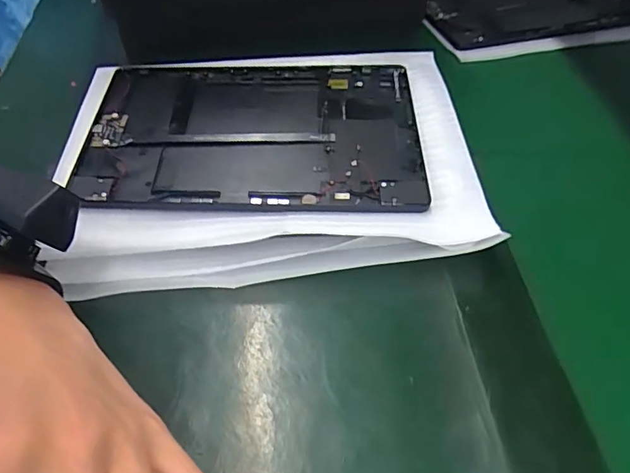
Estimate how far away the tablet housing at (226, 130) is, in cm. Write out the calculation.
Edge pixels: (68, 180), (427, 180)
Actual span ≈ 25.9 cm
Span in pixels = 427 - 68 = 359 px
Focal length ≈ 480 px
Depth = focal length * actual span / span in pixels = 480 * 25.9 / 359 = 34.6 cm
